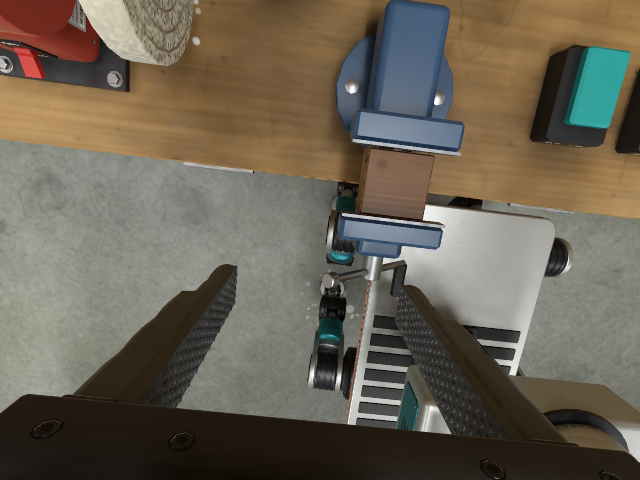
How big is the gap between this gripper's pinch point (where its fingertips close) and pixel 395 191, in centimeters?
20.3

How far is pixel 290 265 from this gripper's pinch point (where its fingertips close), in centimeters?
122.9

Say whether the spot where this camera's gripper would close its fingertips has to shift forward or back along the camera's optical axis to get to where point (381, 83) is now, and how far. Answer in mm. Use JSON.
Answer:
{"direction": "forward", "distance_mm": 170}

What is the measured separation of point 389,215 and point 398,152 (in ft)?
0.219

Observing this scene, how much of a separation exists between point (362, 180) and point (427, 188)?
0.230ft

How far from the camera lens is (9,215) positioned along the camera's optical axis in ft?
4.482

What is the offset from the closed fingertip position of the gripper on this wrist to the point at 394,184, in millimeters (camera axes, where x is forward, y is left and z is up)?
(164, -81, 91)

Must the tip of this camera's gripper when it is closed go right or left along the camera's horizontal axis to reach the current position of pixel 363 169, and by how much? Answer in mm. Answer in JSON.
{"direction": "right", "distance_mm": 50}

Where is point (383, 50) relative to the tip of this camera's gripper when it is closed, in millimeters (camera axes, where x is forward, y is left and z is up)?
(165, -69, 234)

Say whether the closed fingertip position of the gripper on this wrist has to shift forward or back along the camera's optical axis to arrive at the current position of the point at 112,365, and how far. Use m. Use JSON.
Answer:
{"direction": "back", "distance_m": 0.107}

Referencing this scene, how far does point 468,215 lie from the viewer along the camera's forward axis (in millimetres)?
684

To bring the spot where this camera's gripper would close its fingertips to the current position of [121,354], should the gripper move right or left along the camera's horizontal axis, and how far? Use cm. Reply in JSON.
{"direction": "left", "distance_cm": 5.8}

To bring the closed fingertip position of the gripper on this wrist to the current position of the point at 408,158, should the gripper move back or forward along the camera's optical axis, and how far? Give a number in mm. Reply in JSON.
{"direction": "forward", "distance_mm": 158}

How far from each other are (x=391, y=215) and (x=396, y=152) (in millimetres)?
67

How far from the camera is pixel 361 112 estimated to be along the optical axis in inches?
13.36

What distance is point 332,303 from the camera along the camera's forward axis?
3.252ft

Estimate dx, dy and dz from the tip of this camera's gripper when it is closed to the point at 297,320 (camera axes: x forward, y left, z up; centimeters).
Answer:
(127.6, 9.5, -31.2)

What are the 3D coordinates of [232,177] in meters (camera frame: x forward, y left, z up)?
(1.344, 0.339, 0.242)

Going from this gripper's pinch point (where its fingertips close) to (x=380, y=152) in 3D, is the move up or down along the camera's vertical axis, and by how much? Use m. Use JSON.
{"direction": "up", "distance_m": 0.123}

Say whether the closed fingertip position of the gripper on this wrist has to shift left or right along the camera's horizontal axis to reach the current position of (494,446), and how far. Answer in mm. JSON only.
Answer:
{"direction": "right", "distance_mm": 37}
